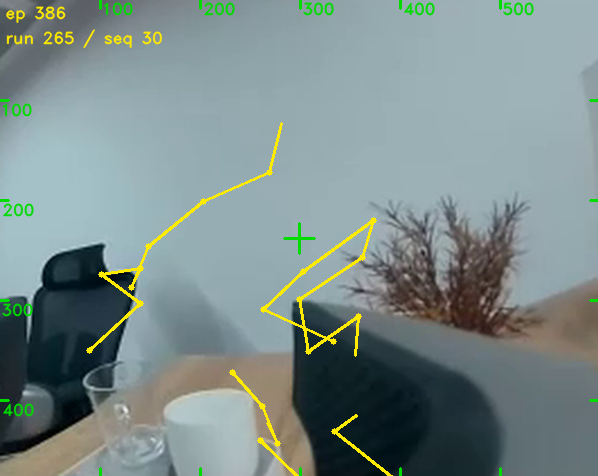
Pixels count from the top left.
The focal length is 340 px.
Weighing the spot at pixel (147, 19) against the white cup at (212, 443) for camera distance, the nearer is the white cup at (212, 443).
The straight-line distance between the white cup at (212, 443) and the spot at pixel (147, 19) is 1.63 metres.
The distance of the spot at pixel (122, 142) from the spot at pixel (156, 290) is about 0.72 metres.
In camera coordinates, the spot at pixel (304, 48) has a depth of 1.12 metres.
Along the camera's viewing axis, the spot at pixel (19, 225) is 1.75 metres out.
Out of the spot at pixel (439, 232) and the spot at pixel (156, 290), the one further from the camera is the spot at pixel (156, 290).
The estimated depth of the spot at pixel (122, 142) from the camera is 1.39 metres.
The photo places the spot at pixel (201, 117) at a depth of 1.27 metres.
